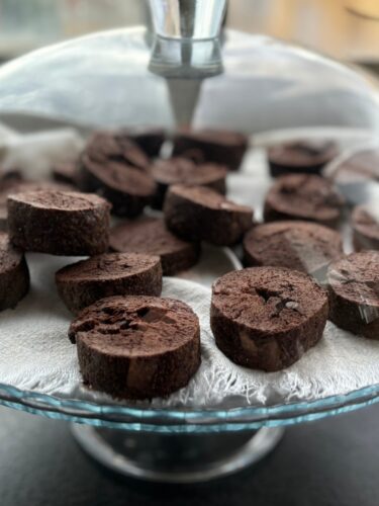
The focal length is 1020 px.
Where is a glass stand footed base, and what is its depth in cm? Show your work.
Location: (176, 452)
Edge pixels: (79, 444), (267, 452)
Apparent span = √((267 − 79)² + (452 − 444)²) = 188 px
Physical span ≈ 9.1 cm
Depth = focal length × physical span ÷ apparent span = 1020 × 9.1 ÷ 188 = 49.4 cm
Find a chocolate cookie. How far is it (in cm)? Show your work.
Location: (137, 345)
Edge pixels: (70, 338), (199, 347)
Apparent span = √((199 − 70)² + (347 − 338)²) = 129 px
Physical span ≈ 5.0 cm
Depth = focal length × physical span ÷ apparent span = 1020 × 5.0 ÷ 129 = 39.5 cm
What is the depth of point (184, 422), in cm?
38.4
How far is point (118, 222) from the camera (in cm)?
51.7
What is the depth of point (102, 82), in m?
0.557
